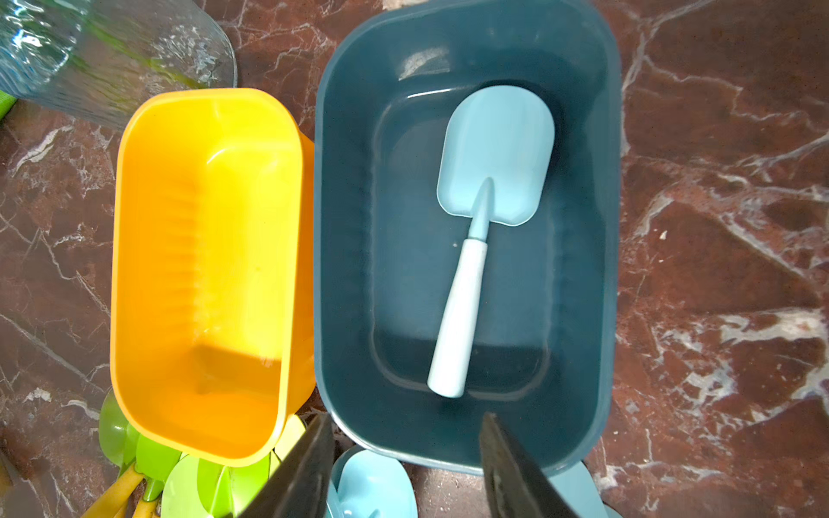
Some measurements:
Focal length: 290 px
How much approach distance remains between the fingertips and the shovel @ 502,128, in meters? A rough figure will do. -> 0.16
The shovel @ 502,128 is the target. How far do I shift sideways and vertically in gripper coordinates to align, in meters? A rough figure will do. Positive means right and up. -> (0.06, 0.07)
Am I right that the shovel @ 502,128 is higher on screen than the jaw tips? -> yes
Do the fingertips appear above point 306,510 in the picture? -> yes
